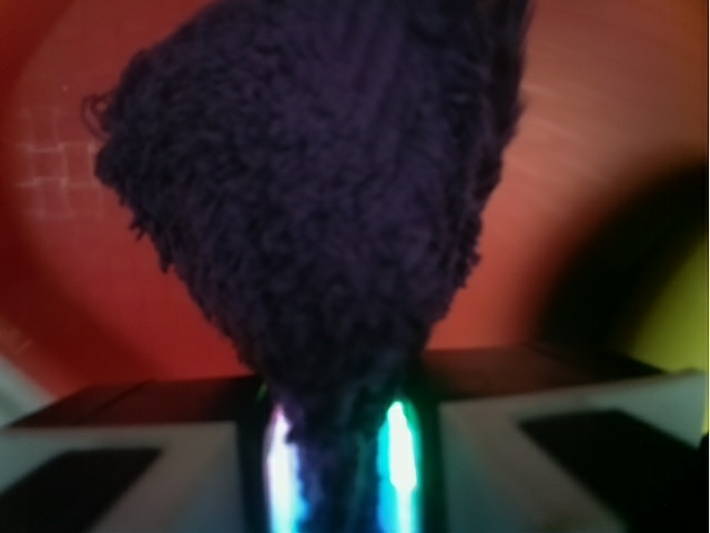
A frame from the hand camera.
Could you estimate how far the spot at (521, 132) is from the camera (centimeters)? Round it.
9 centimeters
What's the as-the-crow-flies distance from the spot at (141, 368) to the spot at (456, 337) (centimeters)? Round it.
9 centimeters
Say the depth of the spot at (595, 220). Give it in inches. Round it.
4 inches
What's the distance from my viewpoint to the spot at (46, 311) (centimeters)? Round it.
9 centimeters
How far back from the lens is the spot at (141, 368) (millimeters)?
103 millimeters
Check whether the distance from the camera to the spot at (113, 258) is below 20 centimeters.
Yes
